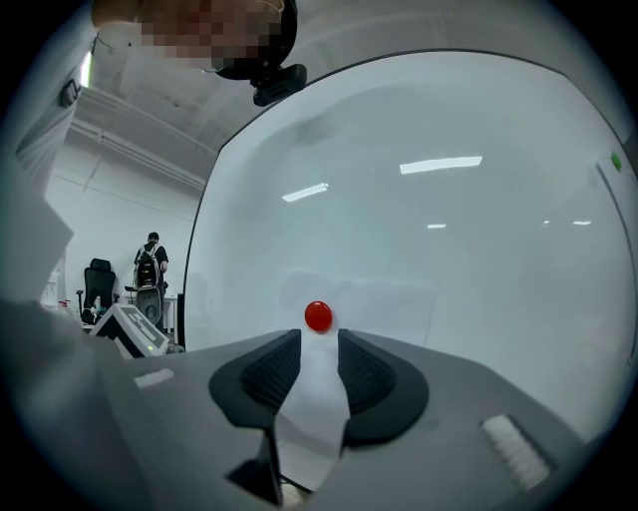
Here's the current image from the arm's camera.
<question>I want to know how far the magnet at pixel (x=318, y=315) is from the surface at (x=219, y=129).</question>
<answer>361.3 cm</answer>
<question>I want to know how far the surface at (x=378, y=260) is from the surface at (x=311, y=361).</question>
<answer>12.2 cm</answer>
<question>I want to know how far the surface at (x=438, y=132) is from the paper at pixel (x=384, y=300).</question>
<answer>19.1 cm</answer>
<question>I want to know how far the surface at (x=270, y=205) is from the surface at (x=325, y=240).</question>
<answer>11.3 cm</answer>
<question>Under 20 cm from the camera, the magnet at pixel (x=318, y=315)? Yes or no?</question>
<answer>yes</answer>
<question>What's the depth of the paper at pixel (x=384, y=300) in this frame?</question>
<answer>11.8 cm</answer>
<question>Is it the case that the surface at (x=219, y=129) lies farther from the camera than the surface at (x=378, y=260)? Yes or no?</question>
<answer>yes</answer>
